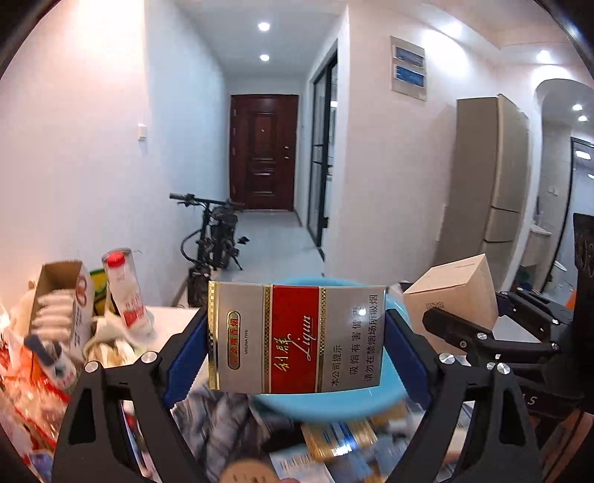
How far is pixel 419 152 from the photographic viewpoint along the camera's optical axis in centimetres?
138.8

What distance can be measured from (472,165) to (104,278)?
207.9cm

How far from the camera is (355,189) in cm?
146.8

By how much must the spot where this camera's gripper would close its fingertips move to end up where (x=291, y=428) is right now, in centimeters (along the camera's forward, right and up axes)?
(9.5, -0.4, -19.7)

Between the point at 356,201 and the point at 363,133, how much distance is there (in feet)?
1.559

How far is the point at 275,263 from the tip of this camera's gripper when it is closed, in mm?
2218

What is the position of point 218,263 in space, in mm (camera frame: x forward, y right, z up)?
(1810, -632, -125)

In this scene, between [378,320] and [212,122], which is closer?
[378,320]

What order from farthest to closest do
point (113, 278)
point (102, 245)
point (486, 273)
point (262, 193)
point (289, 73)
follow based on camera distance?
point (262, 193), point (289, 73), point (102, 245), point (113, 278), point (486, 273)

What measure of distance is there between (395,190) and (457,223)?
0.602 m

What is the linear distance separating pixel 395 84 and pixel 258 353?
1.754 meters

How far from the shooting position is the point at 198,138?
1956mm

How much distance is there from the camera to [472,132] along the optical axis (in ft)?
3.672

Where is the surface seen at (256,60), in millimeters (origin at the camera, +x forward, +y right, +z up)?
(2270, -522, 2538)

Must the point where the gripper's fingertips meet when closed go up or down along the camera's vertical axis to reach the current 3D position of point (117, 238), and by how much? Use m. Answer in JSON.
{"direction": "up", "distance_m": 0.083}

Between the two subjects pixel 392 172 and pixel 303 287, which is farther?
pixel 392 172

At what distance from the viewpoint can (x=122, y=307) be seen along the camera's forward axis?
34.6cm

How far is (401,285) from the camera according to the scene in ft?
5.294

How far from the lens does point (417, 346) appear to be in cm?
7.6

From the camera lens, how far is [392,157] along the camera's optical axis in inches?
54.85

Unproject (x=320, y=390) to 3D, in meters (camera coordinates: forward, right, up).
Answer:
(0.095, 0.012, -0.069)

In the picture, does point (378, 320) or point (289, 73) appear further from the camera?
point (289, 73)

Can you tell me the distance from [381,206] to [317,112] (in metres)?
1.754

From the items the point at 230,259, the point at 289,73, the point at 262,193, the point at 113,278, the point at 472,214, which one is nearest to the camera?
the point at 113,278

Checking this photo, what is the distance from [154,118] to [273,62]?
2.292 meters

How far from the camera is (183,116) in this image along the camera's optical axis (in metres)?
1.498

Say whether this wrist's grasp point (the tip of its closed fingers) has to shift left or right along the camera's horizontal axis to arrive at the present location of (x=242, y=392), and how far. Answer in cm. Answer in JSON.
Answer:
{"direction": "left", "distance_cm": 2.4}
